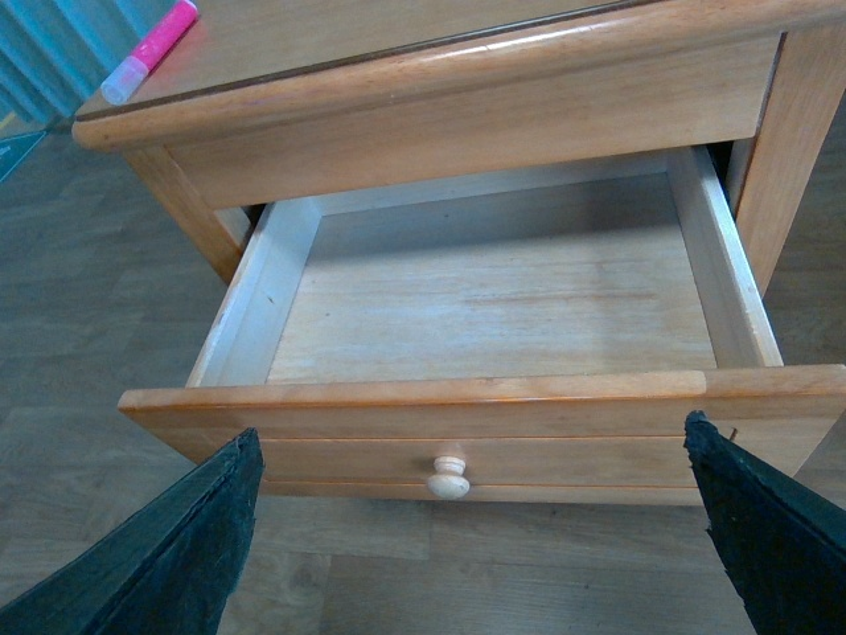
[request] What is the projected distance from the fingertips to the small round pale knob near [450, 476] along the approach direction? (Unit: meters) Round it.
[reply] 0.14 m.
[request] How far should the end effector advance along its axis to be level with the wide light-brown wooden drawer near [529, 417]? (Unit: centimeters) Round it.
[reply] 13 cm.
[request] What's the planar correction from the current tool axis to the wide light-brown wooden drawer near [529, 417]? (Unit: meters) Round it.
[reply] Right: 0.04 m; down: 0.10 m.
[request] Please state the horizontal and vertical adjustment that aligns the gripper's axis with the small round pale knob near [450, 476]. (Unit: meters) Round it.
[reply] Right: 0.01 m; down: 0.15 m.
